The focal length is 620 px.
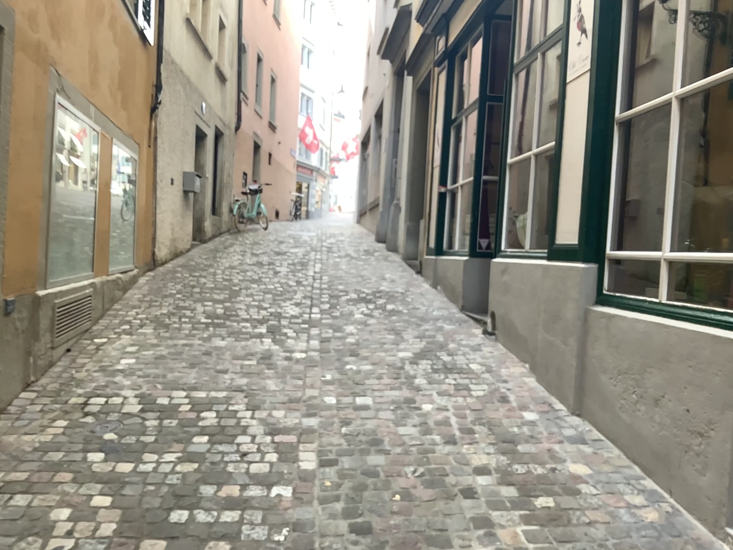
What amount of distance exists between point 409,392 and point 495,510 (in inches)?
52.8

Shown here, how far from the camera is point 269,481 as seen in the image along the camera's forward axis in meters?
2.63

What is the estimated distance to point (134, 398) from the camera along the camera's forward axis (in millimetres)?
3531

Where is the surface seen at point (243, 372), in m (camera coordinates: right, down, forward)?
(-0.77, 0.64, 4.03)

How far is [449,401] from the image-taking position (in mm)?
3629

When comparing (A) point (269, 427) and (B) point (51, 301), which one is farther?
(B) point (51, 301)

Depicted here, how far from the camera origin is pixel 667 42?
3.13 meters

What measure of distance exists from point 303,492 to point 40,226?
2363 mm

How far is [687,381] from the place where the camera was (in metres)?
2.51

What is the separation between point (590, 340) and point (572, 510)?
113 centimetres

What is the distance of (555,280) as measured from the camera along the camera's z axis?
149 inches

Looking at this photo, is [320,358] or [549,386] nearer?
[549,386]

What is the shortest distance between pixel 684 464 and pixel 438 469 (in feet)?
3.31

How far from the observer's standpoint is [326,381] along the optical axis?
392cm

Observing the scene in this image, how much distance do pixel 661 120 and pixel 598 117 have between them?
1.09ft

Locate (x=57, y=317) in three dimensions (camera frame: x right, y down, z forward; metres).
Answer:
(-2.04, 0.29, 4.16)

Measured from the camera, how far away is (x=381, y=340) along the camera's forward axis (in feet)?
16.1

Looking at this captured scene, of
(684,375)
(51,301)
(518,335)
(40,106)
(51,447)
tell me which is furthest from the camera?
(518,335)

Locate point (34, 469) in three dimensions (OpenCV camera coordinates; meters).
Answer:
(-1.41, 0.84, 2.66)

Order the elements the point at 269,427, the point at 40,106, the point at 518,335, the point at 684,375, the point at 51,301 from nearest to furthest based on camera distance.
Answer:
1. the point at 684,375
2. the point at 269,427
3. the point at 40,106
4. the point at 51,301
5. the point at 518,335

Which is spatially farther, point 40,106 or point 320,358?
point 320,358

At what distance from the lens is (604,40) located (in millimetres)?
3381

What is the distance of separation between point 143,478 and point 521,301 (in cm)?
288
